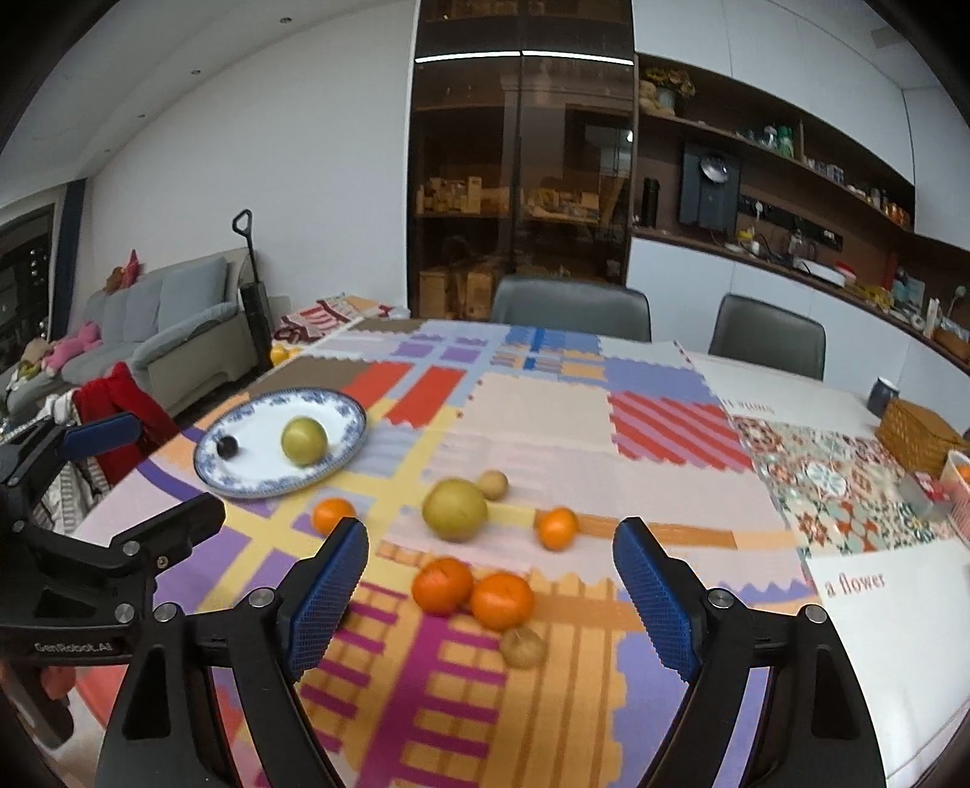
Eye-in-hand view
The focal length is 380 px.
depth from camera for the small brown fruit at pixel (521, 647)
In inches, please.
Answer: About 7.4in.
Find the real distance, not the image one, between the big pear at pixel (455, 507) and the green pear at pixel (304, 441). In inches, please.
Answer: approx 6.8in
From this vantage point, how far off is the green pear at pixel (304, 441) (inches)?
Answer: Close to 13.0in.
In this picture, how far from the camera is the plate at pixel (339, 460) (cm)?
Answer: Around 34.7cm.
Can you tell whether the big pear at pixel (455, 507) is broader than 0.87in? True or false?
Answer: True.
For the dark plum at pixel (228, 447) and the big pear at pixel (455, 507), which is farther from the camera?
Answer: The more distant is the dark plum.
